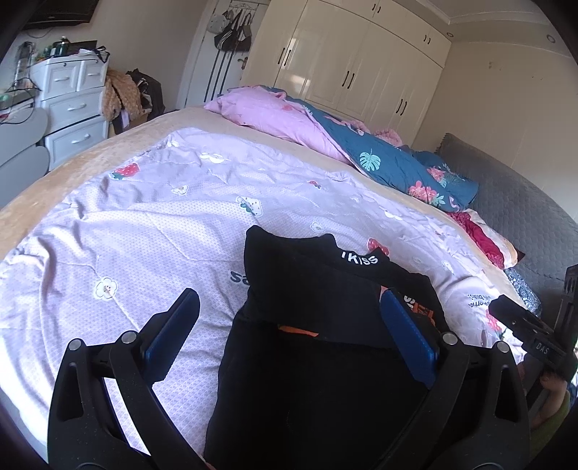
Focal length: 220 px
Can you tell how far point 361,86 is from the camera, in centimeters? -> Looks like 220.2 centimeters.
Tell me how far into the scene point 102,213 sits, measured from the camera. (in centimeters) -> The depth is 26.5 centimeters.
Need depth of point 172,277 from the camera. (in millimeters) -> That's 248 millimeters.
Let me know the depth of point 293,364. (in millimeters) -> 205 millimeters from the camera.
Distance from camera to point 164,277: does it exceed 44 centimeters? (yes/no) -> no
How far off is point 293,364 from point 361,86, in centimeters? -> ~288.6 centimeters
